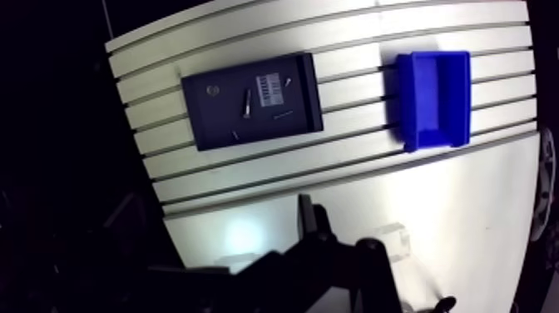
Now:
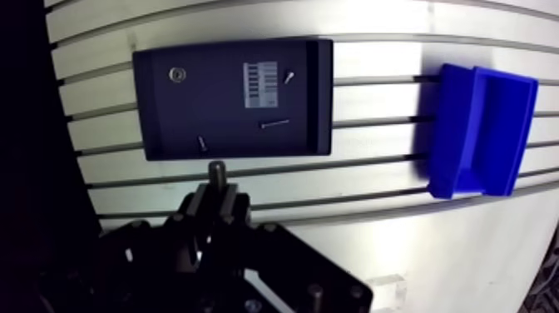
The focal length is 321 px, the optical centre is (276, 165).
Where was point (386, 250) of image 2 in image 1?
[383, 202]
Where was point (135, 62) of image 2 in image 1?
[183, 85]
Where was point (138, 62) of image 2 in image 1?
[185, 84]
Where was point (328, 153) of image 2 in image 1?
[322, 131]
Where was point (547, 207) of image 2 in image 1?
[522, 155]
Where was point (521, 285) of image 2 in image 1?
[518, 231]
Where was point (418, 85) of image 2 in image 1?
[381, 73]
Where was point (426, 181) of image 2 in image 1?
[402, 144]
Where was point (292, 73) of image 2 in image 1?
[289, 79]
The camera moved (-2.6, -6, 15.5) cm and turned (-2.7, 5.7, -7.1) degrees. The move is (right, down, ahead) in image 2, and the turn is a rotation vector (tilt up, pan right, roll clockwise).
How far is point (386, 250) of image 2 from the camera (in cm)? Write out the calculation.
In image 1: (383, 202)
Lens distortion: too large to triangulate
Estimated depth ≈ 42.6 cm
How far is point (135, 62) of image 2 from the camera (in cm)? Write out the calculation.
In image 1: (183, 85)
Lens distortion: too large to triangulate
Estimated depth ≈ 29.9 cm
